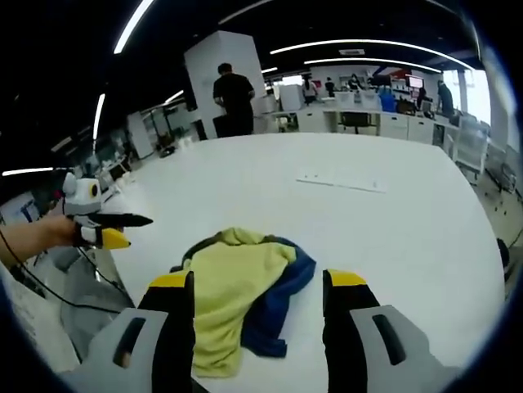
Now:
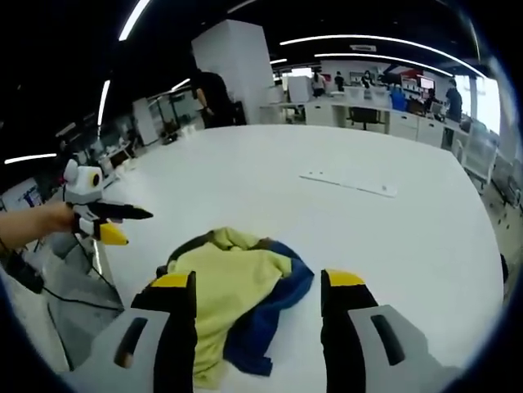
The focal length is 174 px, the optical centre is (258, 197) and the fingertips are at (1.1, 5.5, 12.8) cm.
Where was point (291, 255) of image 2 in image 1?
[294, 246]
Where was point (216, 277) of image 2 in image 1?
[230, 269]
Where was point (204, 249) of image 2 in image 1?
[215, 247]
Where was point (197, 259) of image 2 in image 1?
[210, 255]
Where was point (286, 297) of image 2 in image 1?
[294, 280]
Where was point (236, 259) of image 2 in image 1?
[246, 252]
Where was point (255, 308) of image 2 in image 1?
[267, 291]
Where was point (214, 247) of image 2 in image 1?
[224, 245]
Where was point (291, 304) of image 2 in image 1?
[298, 290]
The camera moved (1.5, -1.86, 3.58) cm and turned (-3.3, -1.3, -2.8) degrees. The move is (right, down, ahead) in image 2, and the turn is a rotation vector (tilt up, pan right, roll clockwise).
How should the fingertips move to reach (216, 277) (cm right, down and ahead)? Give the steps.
Same point in image 1: (230, 269)
Lens distortion: too large to triangulate
Estimated depth ≈ 21.9 cm
Right of the camera ≈ -5.8 cm
Down from the camera ≈ 11.3 cm
From the fingertips = (right, down, depth) − fingertips = (-5.8, 11.3, 21.9) − (1.1, 5.5, 12.8) = (-6.9, 5.8, 9.1) cm
If I closed now, would that point be between the fingertips? no
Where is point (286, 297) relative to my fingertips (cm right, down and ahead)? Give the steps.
Same point in image 1: (294, 280)
Lens distortion: too large to triangulate
Estimated depth ≈ 18.3 cm
Right of the camera ≈ 3.4 cm
Down from the camera ≈ 12.2 cm
From the fingertips = (right, down, depth) − fingertips = (3.4, 12.2, 18.3) − (1.1, 5.5, 12.8) = (2.3, 6.7, 5.5) cm
If I closed now, would that point be between the fingertips? no
